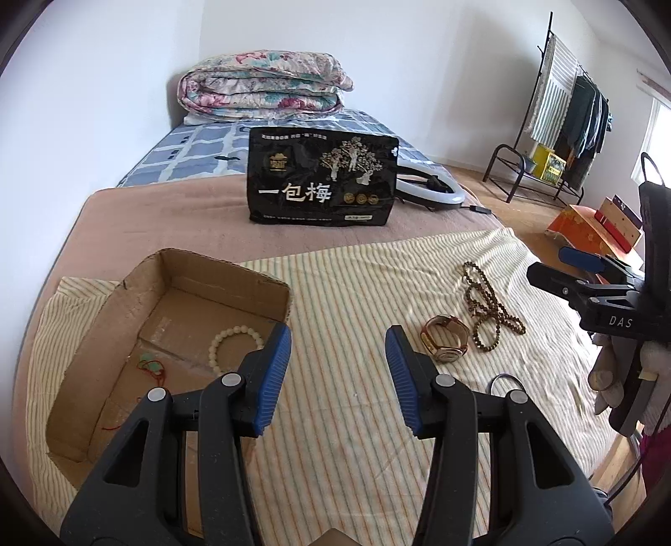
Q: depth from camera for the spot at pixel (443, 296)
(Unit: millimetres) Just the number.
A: 336
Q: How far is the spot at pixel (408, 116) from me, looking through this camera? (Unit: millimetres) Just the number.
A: 1553
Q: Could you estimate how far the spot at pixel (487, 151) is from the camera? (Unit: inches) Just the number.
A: 72.3
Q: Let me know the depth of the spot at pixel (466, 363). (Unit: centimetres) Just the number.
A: 26.6
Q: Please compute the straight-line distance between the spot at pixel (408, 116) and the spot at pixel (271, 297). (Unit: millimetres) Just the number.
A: 1778
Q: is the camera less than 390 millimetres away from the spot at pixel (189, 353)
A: Yes
